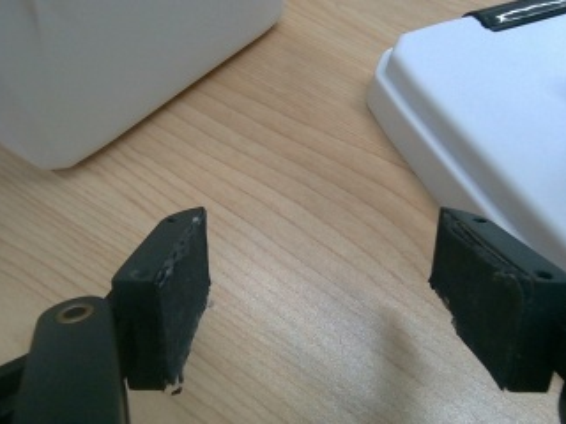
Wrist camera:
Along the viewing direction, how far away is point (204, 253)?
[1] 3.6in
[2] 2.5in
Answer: [1] 3.6in
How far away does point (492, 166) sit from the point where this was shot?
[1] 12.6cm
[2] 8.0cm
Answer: [1] 12.6cm
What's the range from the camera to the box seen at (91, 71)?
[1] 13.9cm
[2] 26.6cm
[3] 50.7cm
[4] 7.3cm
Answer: [1] 13.9cm
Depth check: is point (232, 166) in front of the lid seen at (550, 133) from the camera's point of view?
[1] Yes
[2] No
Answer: [2] No
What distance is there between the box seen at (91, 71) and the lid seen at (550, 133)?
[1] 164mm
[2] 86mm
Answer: [1] 164mm
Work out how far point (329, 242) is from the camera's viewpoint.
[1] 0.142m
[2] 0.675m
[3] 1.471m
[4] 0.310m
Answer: [1] 0.142m
